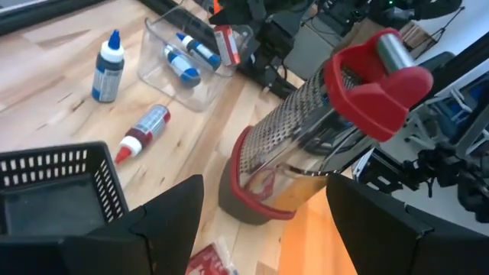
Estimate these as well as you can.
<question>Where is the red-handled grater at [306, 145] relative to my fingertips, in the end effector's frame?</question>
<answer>Right: 57 mm, down: 47 mm and forward: 167 mm.</answer>
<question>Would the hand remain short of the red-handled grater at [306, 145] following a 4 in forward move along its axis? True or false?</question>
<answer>True.</answer>
